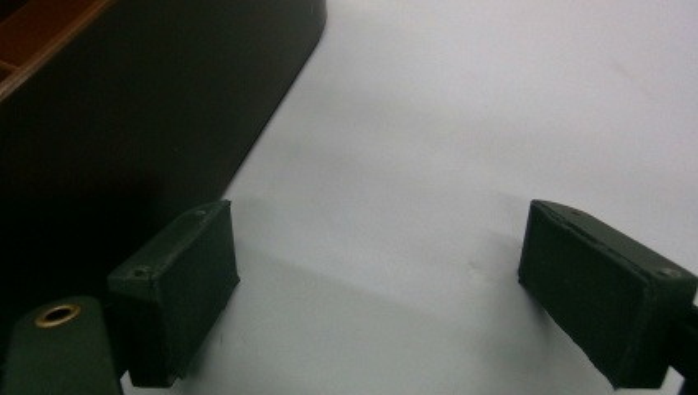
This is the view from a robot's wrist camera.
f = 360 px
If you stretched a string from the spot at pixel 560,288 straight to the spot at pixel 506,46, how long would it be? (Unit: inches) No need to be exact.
6 inches.
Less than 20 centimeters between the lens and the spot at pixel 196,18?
Yep.
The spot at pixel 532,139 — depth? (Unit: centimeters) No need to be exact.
16 centimeters.
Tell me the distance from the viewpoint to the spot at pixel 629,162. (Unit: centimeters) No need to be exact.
15 centimeters.
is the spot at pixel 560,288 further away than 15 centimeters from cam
Nope.
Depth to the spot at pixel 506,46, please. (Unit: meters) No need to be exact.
0.19 meters.
